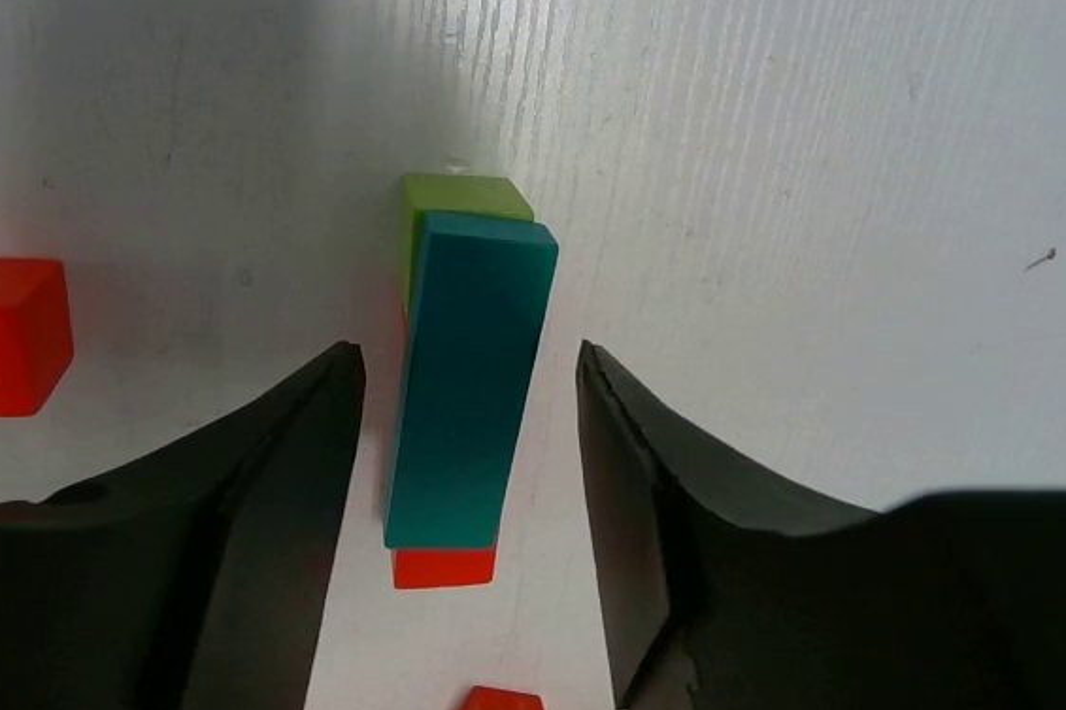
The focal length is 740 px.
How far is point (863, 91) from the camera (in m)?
0.181
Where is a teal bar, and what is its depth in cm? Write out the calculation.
Pixel: (472, 333)
Opposite edges: (404, 378), (527, 393)
Span in pixels = √((527 − 404)² + (393 − 378)²) = 124 px
Physical span ≈ 2.6 cm
Depth = focal length × physical span ÷ span in pixels = 740 × 2.6 ÷ 124 = 15.5 cm
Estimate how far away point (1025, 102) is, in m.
0.192
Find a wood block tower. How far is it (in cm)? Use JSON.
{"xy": [468, 380], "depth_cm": 14.7}
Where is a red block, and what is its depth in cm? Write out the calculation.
Pixel: (444, 567)
Opposite edges: (395, 570), (493, 566)
Span in pixels = √((493 − 395)² + (570 − 566)²) = 98 px
Physical span ≈ 2.5 cm
Depth = focal length × physical span ÷ span in pixels = 740 × 2.5 ÷ 98 = 18.9 cm
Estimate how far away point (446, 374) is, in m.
0.146
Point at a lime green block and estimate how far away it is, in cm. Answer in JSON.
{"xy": [453, 201], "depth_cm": 15.1}
